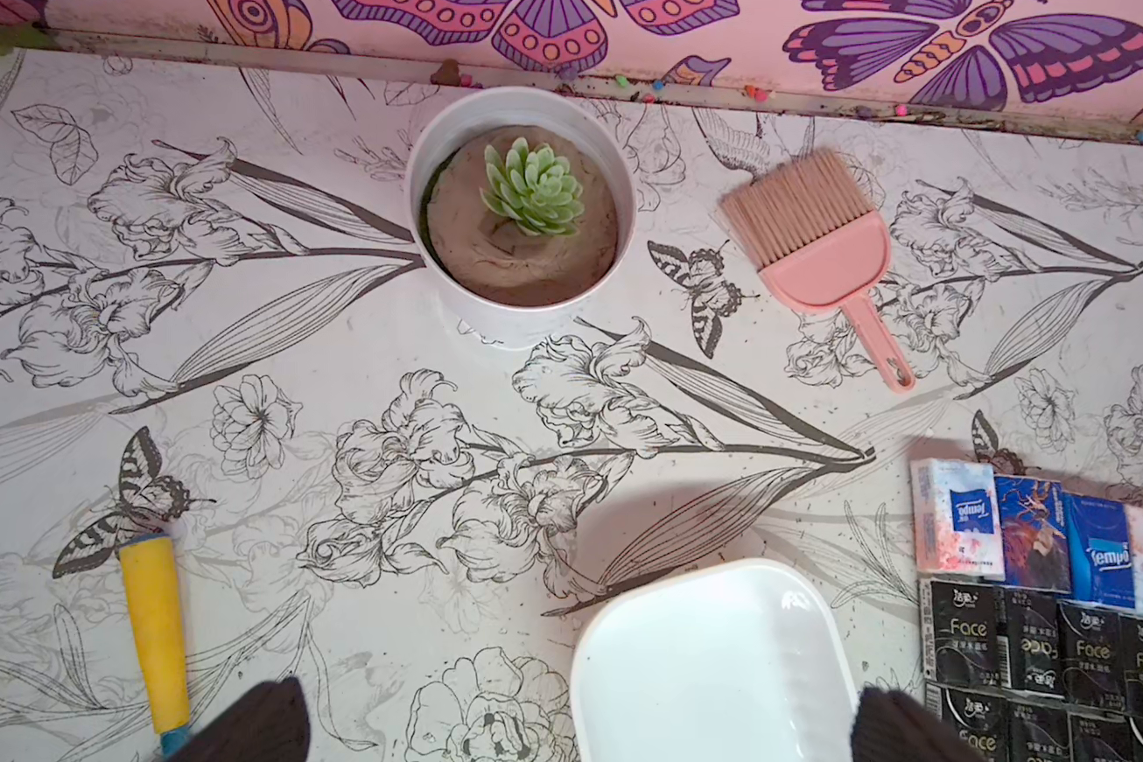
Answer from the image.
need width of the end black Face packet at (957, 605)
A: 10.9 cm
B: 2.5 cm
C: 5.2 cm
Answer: C: 5.2 cm
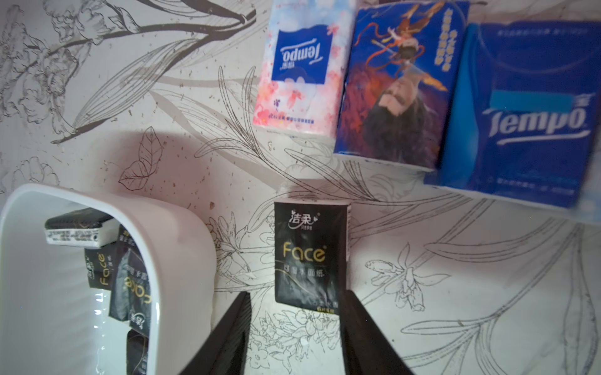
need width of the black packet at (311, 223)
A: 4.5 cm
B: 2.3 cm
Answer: A: 4.5 cm
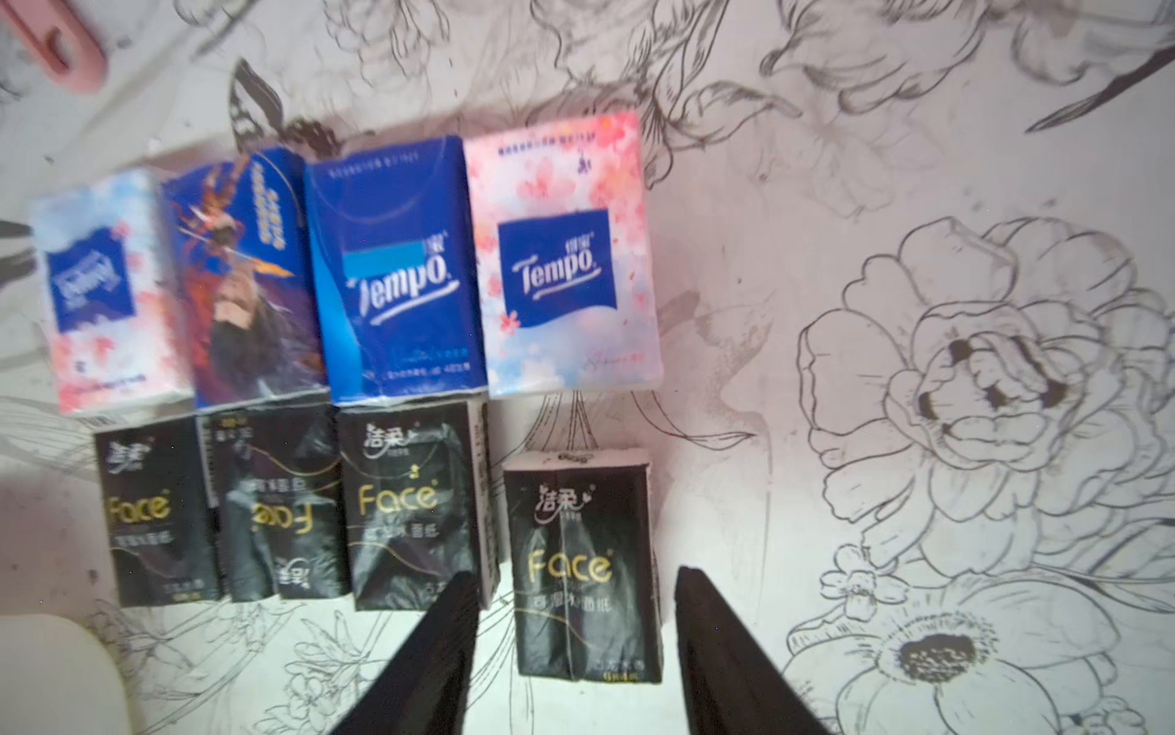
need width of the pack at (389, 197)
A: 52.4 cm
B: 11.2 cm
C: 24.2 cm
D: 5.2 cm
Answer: D: 5.2 cm
